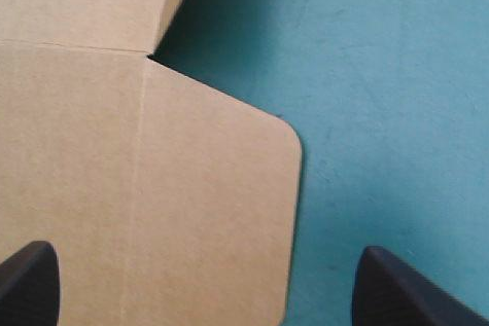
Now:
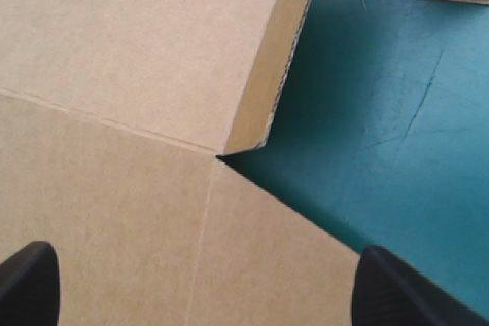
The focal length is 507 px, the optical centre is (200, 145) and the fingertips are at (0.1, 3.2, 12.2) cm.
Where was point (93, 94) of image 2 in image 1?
[25, 24]
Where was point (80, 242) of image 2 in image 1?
[21, 164]
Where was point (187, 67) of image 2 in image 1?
out of view
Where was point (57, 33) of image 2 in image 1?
out of view
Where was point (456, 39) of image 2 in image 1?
out of view
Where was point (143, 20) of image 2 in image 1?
out of view
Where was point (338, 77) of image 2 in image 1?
out of view
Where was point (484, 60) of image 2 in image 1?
out of view
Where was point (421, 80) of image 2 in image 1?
out of view
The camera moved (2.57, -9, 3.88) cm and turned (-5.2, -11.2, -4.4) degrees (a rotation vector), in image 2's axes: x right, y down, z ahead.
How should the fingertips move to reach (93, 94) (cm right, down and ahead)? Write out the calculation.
Match in image 1: (25, 24)
Lens distortion: small
With the camera's turn undone = (25, 24) rotated by (5.2, 11.2, 4.4) degrees = (138, -28)
Shift in y = -28 − 94 = -122 px
Pixels from centre = -28 − 145 = -173 px
Depth = (focal length × move down − pixels from centre × move ahead) / shift = (507 × (-9) − (-173) × 3.88) / (-122) = (-4563 − (-671.24)) / (-122) = -3891.76 / (-122) = 31.9 cm
Right of the camera = (x − centre x) × depth / focal length = (93 − 200) × 31.9 / 507 = -6.7 cm
Down from the camera = (y − centre y) × depth / focal length = (94 − 145) × 31.9 / 507 = -3.2 cm
Offset = (right, down, depth) − fingertips = (-6.7, -3.2, 31.9) − (0.1, 3.2, 12.2) = (-6.8, -6.4, 19.7) cm
Between the fingers? no
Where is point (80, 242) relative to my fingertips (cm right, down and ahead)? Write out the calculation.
Match in image 1: (21, 164)
Lens distortion: small
With the camera's turn undone = (21, 164) rotated by (5.2, 11.2, 4.4) degrees = (127, 109)
Shift in y = 109 − 242 = -133 px
Pixels from centre = 109 − 145 = -36 px
Depth = (focal length × move down − pixels from centre × move ahead) / shift = (507 × (-9) − (-36) × 3.88) / (-133) = (-4563 − (-139.68)) / (-133) = -4423.32 / (-133) = 33.3 cm
Right of the camera = (x − centre x) × depth / focal length = (80 − 200) × 33.3 / 507 = -7.9 cm
Down from the camera = (y − centre y) × depth / focal length = (242 − 145) × 33.3 / 507 = 6.4 cm
Offset = (right, down, depth) − fingertips = (-7.9, 6.4, 33.3) − (0.1, 3.2, 12.2) = (-8.0, 3.2, 21.1) cm
Between the fingers? no
